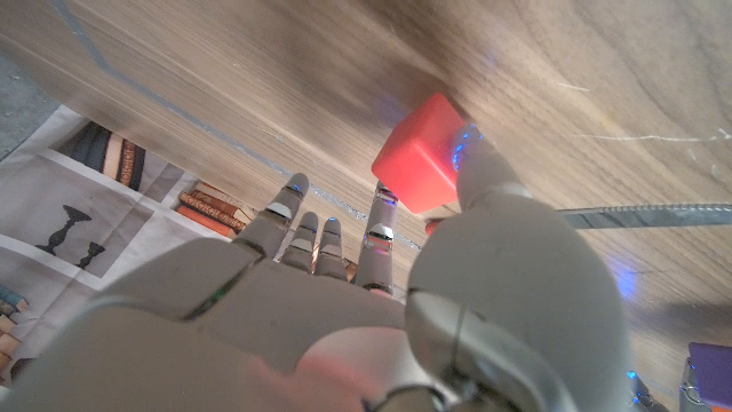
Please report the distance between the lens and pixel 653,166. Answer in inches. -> 5.4 inches
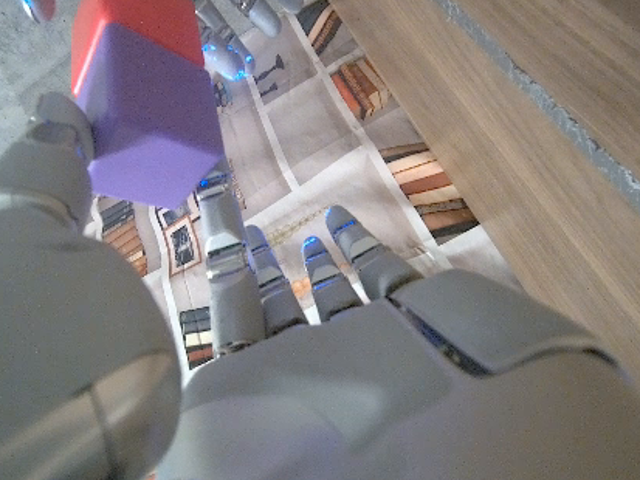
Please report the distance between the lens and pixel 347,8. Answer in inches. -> 25.9 inches
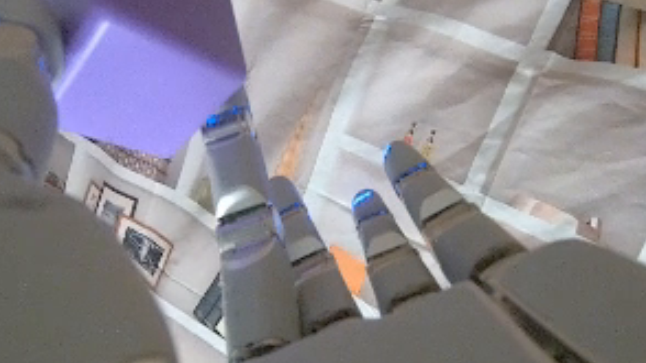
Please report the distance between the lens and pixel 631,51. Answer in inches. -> 18.4 inches
